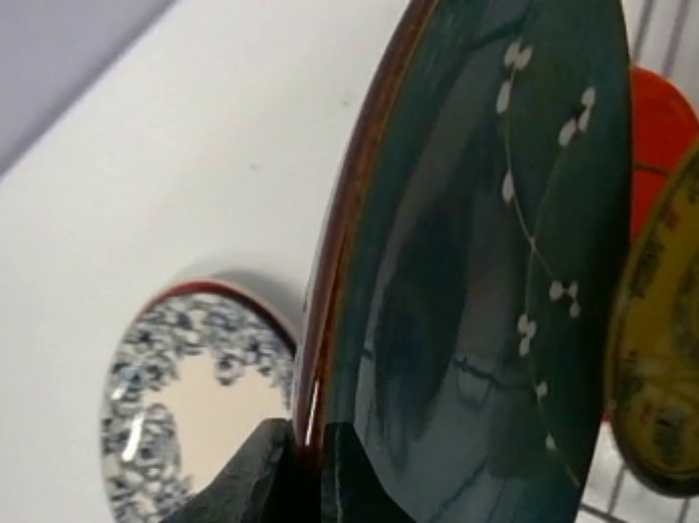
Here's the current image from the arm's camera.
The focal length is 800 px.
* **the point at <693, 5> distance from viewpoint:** 36.3 centimetres
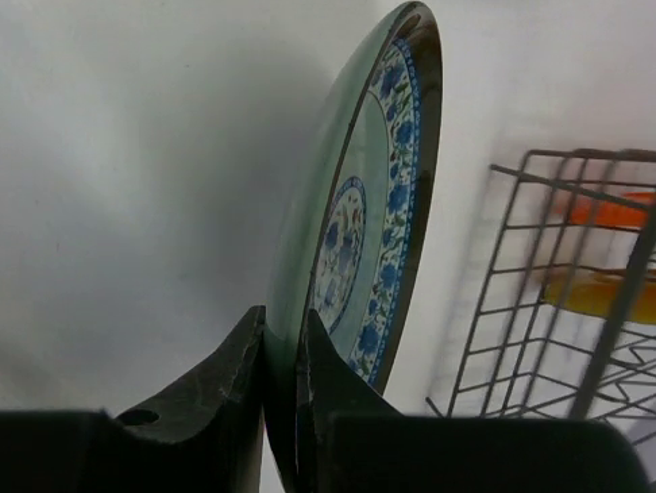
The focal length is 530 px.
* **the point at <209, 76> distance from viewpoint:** 22.1 centimetres
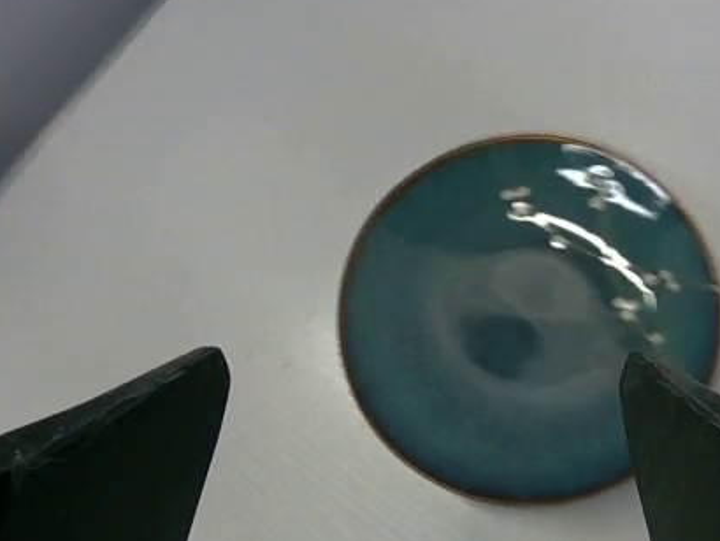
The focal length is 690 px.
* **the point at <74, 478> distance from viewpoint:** 9.6 centimetres
